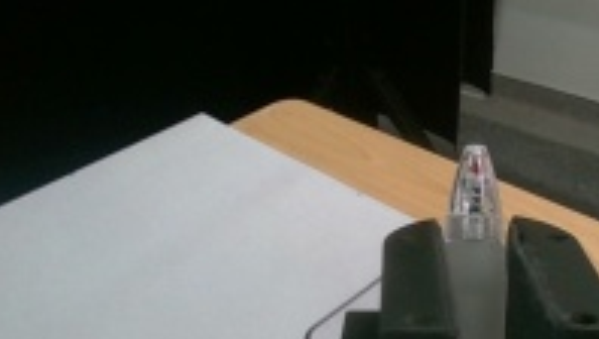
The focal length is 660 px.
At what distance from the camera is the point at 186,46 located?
3.886 ft

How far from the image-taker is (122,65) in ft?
3.638

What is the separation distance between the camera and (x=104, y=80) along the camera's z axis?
3.606 ft

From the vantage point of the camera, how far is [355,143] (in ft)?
1.891

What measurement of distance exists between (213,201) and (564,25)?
1434 millimetres

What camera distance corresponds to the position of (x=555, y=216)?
1.484 feet

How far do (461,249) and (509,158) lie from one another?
161.6 cm

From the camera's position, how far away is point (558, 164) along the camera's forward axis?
1564mm

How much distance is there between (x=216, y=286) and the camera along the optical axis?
41.6 cm

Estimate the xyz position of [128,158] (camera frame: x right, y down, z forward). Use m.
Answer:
(-0.133, -0.007, 0.563)

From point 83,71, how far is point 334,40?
58.8 centimetres

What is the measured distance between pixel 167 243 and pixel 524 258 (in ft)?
1.293

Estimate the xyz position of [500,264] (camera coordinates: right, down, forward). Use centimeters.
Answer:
(2.8, 1.3, 8.9)

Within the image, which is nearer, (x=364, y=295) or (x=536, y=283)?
(x=536, y=283)

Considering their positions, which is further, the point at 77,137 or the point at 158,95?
the point at 158,95

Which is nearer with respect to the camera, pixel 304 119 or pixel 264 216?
pixel 264 216

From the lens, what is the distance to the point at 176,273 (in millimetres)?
431

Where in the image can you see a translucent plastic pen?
(473, 331)
